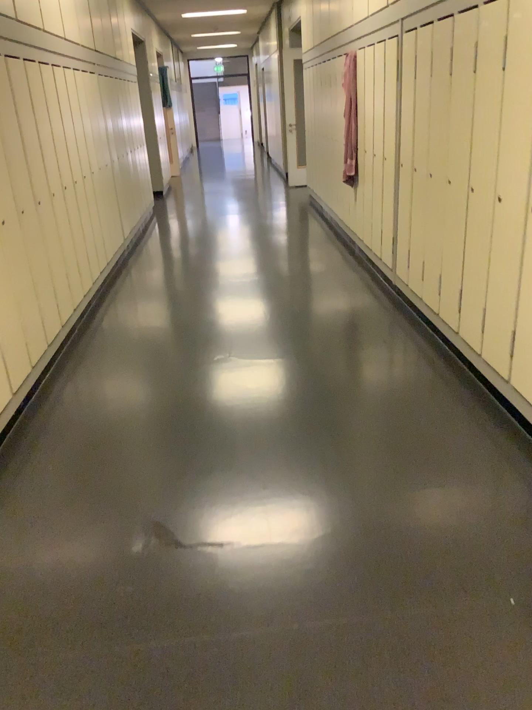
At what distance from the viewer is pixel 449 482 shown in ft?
7.68

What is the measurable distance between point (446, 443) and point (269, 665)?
1319mm

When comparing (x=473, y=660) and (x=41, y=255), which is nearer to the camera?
(x=473, y=660)

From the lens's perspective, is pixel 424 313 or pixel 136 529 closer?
pixel 136 529

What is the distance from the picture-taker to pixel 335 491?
92.0 inches

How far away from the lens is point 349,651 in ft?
5.46

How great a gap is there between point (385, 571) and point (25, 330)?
2.21 meters

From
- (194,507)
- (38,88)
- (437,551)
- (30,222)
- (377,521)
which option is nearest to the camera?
(437,551)

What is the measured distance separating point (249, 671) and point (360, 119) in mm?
4442

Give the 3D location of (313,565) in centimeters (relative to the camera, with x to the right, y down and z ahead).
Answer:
(16, 73, 197)

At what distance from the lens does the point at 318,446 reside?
264 centimetres

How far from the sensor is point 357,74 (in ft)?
16.3

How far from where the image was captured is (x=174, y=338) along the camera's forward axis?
3.94 metres

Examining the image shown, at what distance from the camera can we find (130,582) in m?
1.96

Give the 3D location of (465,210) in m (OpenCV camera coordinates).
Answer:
(1.00, -0.68, 2.95)

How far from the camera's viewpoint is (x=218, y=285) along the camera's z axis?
495cm

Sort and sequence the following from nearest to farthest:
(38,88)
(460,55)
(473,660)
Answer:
(473,660), (460,55), (38,88)

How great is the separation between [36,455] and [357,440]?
4.86 ft

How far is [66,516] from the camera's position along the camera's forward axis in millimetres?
2309

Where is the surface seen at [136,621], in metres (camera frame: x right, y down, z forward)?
(-0.39, 0.84, 1.80)

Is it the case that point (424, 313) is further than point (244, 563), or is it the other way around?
point (424, 313)

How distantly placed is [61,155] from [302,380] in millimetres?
2319

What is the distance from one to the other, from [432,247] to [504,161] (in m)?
1.04
